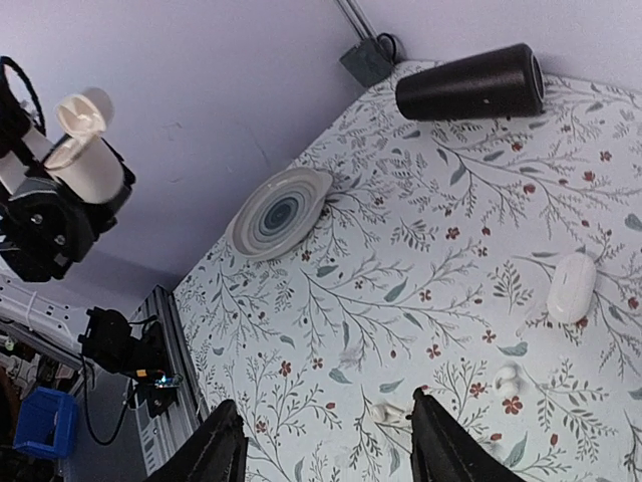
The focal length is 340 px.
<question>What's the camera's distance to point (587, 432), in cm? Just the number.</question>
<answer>17.9</answer>
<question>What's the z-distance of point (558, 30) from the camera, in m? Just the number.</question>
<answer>0.335</answer>
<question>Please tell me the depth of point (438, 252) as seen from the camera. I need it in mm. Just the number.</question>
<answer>363</answer>
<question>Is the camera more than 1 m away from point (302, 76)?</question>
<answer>No</answer>
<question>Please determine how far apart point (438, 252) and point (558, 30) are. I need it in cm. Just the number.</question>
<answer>36.4</answer>
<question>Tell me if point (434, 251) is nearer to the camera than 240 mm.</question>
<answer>No</answer>
